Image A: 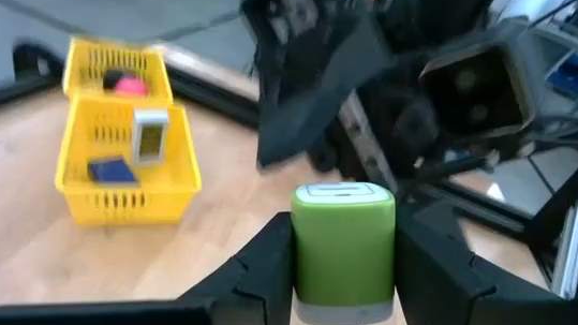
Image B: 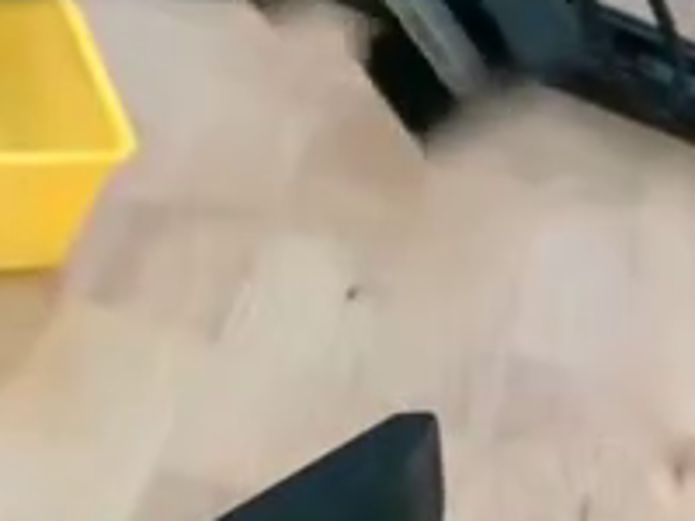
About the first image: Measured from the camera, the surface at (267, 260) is 7.4 centimeters away.
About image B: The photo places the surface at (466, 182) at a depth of 47.5 centimeters.
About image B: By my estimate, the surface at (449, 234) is 44.7 centimeters from the camera.
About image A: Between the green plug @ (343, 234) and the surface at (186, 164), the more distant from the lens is the surface at (186, 164).
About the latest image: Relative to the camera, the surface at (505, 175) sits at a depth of 48.5 centimeters.
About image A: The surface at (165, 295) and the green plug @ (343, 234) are 24.5 centimeters apart.
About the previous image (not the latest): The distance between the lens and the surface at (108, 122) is 40.3 centimeters.
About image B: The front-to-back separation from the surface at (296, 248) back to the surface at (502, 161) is 7.5 centimeters.
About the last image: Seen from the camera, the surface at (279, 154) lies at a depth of 45.6 centimeters.
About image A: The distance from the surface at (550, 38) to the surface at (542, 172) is 197.6 centimeters.
